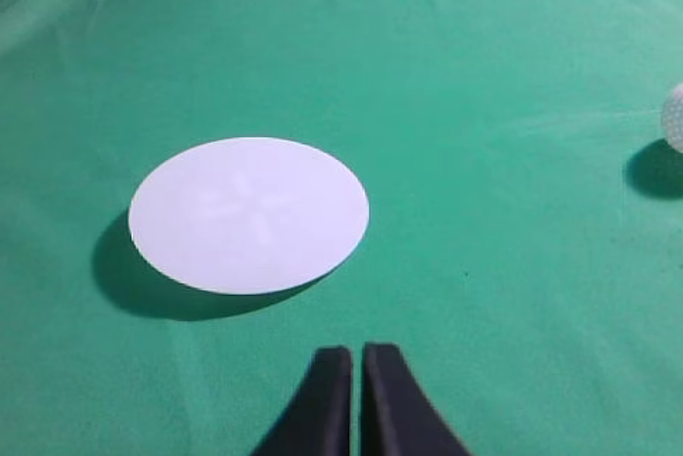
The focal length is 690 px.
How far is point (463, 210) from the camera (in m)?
0.35
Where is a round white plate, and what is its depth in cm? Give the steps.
Location: (243, 217)
Opposite edges: (129, 215), (368, 215)
Apparent size = 368 - 129 = 239 px
True size ~ 11.8 cm
Depth = focal length * true size / apparent size = 690 * 11.8 / 239 = 34.1 cm
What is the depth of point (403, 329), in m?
0.29
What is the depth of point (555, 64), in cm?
44.8
